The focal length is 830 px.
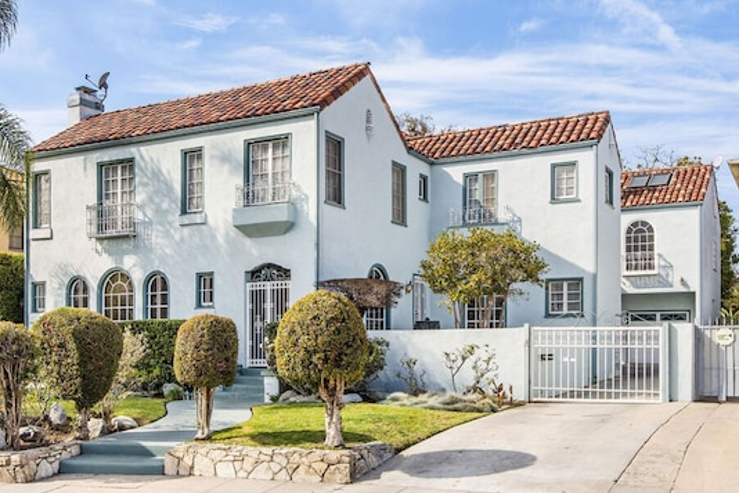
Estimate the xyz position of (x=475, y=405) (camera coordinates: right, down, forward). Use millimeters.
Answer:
(1864, 2791, 14663)

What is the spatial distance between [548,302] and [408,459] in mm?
11737

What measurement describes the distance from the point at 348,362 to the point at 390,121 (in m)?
12.0

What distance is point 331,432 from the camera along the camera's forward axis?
11.0m

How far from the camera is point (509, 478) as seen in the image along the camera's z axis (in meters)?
9.96

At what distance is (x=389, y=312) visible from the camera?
67.8ft

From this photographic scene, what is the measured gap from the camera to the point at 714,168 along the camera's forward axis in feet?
98.6

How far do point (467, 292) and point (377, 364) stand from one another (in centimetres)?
327

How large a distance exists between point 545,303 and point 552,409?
299 inches

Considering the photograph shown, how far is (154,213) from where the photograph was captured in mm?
20642

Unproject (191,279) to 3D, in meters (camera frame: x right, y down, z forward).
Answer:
(-4.29, 0.78, 20.00)

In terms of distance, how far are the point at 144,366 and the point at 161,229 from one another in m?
3.63

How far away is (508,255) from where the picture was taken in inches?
744

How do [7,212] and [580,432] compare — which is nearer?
[580,432]

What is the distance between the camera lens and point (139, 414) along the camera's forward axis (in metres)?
14.9

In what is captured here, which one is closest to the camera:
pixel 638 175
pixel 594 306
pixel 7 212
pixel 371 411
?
pixel 371 411

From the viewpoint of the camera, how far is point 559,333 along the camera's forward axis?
51.7 feet

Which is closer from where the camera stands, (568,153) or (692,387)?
(692,387)

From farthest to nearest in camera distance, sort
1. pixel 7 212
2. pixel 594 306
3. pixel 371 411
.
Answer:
1. pixel 594 306
2. pixel 7 212
3. pixel 371 411

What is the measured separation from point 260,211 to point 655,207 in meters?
16.0

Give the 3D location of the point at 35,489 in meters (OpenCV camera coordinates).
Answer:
(-4.30, 3.13, 10.63)

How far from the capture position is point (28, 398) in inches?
511

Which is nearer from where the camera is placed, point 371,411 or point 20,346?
point 20,346
